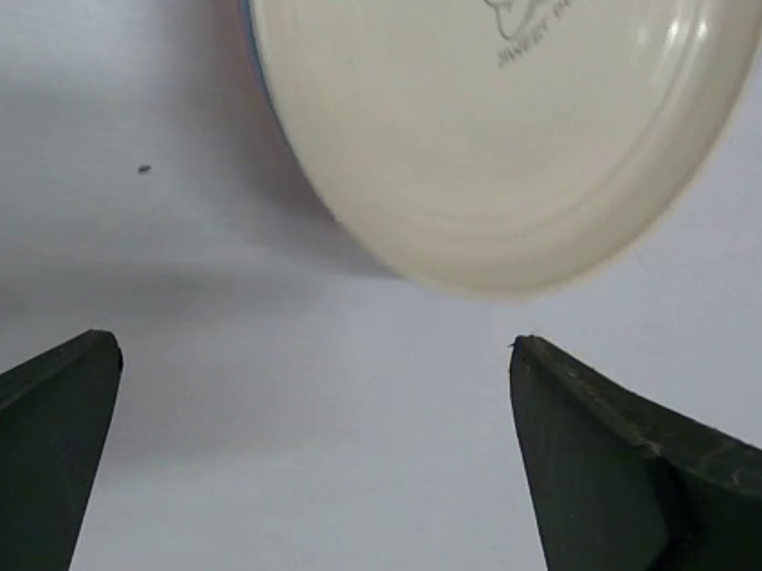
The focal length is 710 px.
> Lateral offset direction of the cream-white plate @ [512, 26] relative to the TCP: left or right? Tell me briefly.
Compared with the jaws, the cream-white plate @ [512, 26] is off to the right.
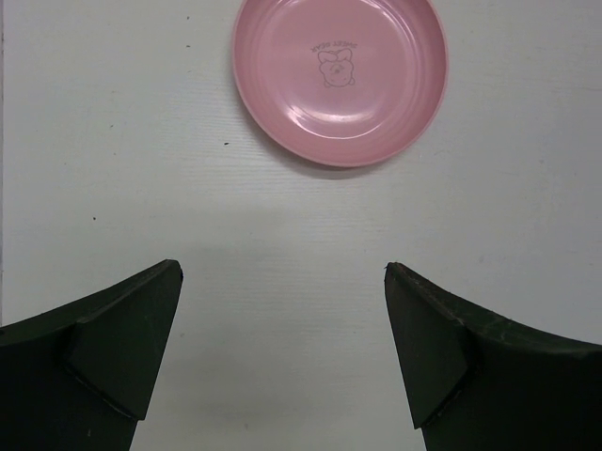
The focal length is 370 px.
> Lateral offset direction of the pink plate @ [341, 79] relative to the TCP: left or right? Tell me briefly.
Compared with the jaws, the pink plate @ [341, 79] is off to the right.
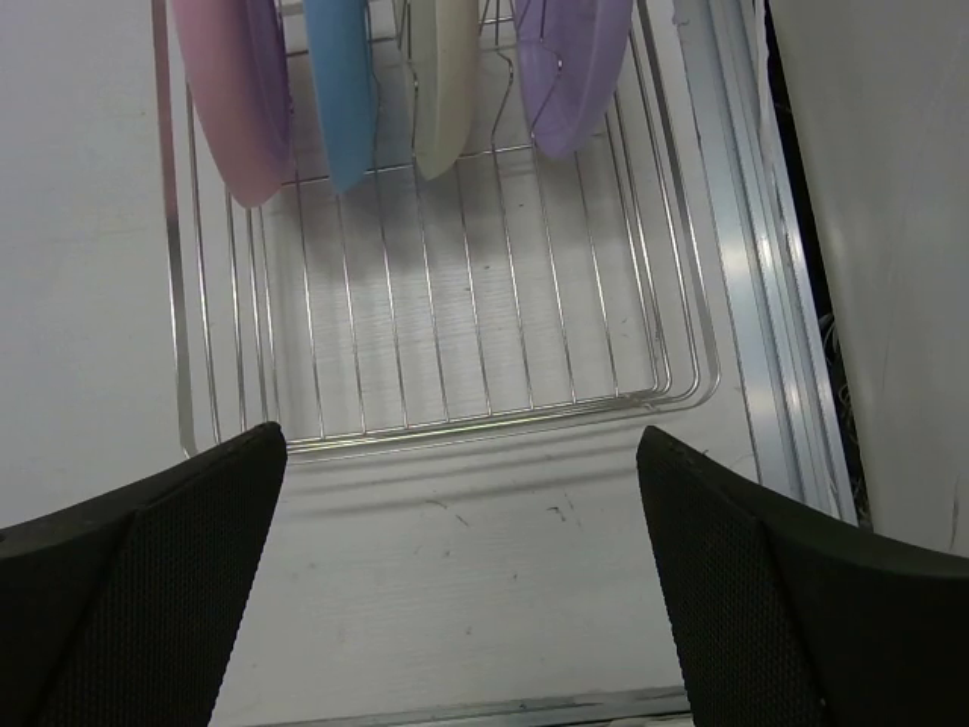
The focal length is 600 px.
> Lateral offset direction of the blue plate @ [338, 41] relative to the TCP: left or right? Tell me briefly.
Compared with the jaws, the blue plate @ [338, 41] is off to the left.
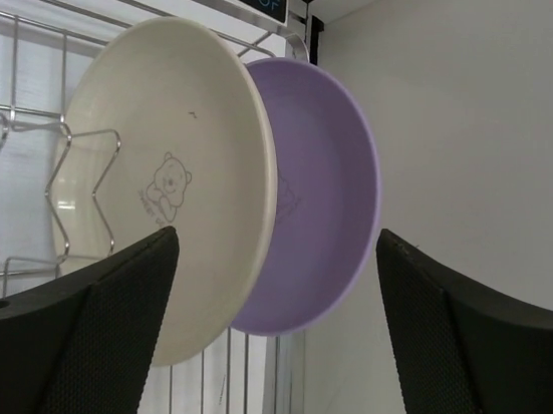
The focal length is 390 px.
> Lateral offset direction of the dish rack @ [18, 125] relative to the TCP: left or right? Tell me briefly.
Compared with the jaws, the dish rack @ [18, 125] is off to the left.
